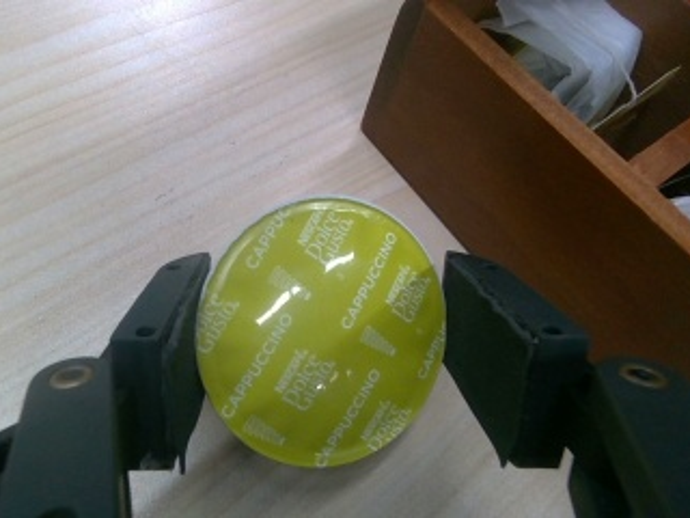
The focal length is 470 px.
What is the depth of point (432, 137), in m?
0.131
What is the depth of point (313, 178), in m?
0.150
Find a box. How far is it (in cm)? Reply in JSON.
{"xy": [544, 195], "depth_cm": 10.9}
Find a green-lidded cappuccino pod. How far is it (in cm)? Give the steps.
Pixel: (322, 322)
Edge pixels: (320, 199), (320, 465)
Apparent size = 465 - 199 = 266 px
Real size ~ 4.8 cm
Depth = focal length * real size / apparent size = 470 * 4.8 / 266 = 8.5 cm
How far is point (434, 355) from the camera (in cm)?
8.9
